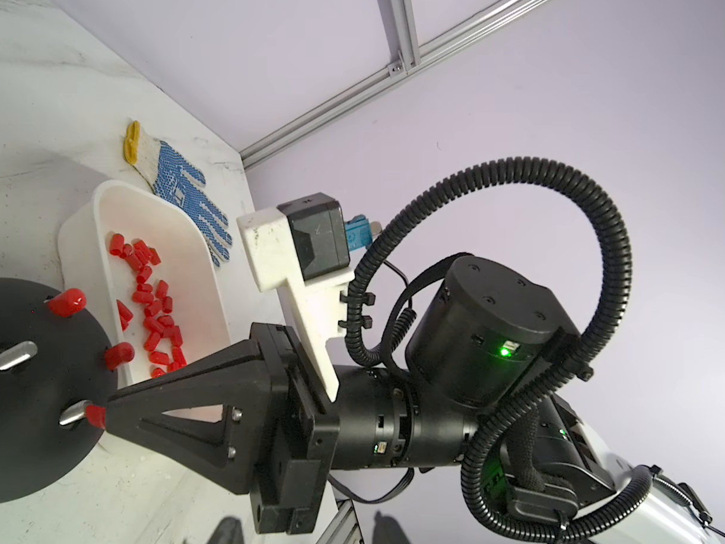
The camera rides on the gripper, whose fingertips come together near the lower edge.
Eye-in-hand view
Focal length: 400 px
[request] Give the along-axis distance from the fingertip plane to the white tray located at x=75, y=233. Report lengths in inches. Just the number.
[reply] 11.0
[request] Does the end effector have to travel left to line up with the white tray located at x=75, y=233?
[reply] yes
